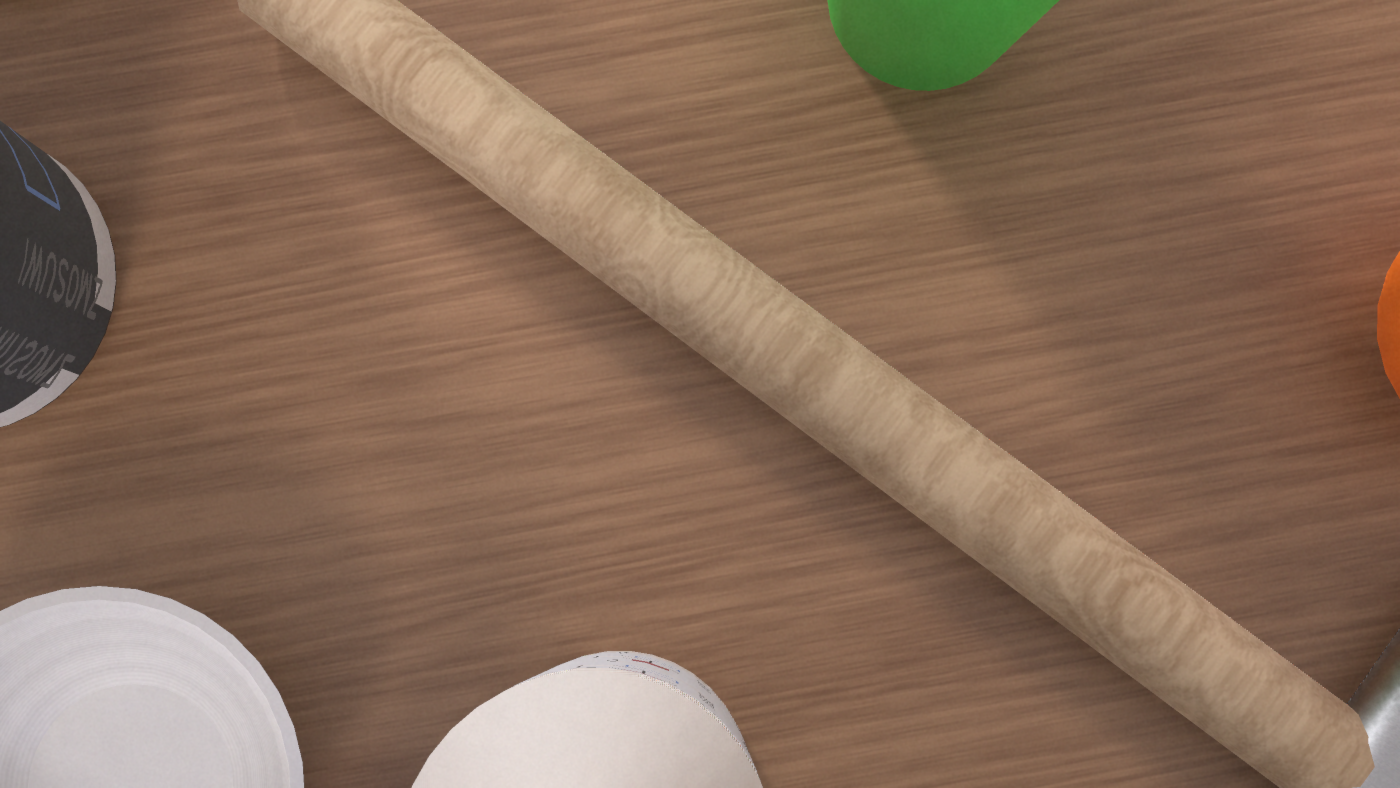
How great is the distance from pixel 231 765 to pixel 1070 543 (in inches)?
7.96

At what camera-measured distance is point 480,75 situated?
1.372 ft

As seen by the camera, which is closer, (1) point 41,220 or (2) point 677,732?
(2) point 677,732

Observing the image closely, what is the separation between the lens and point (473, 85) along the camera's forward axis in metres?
0.416

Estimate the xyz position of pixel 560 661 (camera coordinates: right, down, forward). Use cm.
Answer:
(-3.3, 6.4, 42.4)

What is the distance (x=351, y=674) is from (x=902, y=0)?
0.664 ft

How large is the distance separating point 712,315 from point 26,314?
5.92 inches

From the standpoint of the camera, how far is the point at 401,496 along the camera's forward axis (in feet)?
1.406

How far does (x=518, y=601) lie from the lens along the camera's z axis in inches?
16.77

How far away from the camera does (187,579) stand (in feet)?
1.397

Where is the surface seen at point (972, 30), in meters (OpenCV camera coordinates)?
(0.057, -0.077, 0.374)

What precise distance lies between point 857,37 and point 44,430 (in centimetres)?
21.7

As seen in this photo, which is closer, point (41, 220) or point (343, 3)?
point (41, 220)

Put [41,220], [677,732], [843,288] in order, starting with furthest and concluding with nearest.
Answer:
[843,288] → [41,220] → [677,732]

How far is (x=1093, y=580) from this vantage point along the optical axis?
1.319 feet

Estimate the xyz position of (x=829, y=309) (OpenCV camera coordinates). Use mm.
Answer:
(32, -21, 435)

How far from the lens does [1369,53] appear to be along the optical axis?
44.3cm

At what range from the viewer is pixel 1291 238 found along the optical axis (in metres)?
0.438

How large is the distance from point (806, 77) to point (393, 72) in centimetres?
10.2

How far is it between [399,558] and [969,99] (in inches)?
7.09

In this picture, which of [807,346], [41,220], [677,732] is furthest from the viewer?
[807,346]

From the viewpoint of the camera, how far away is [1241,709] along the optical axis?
0.400 m

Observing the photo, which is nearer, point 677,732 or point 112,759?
point 677,732
